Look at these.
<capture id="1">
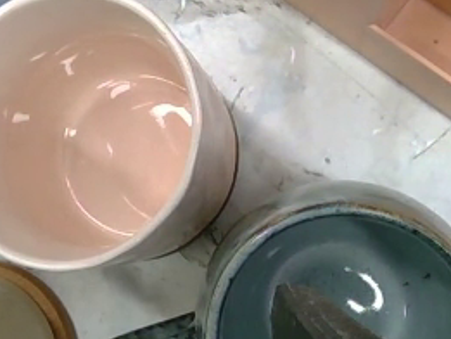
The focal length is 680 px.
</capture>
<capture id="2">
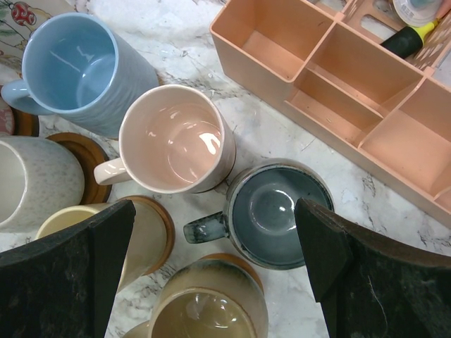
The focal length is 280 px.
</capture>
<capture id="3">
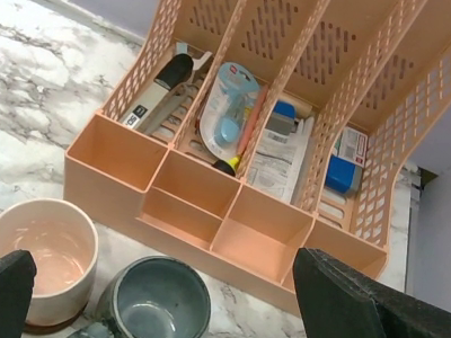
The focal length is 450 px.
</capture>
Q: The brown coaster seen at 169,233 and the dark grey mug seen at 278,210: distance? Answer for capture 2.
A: about 12.2 cm
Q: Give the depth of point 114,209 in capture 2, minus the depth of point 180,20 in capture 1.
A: -17.7 cm
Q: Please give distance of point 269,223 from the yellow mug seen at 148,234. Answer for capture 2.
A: about 12.2 cm
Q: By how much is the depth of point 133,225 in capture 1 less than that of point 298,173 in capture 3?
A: 28.4 cm
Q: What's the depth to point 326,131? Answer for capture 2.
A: about 26.7 cm
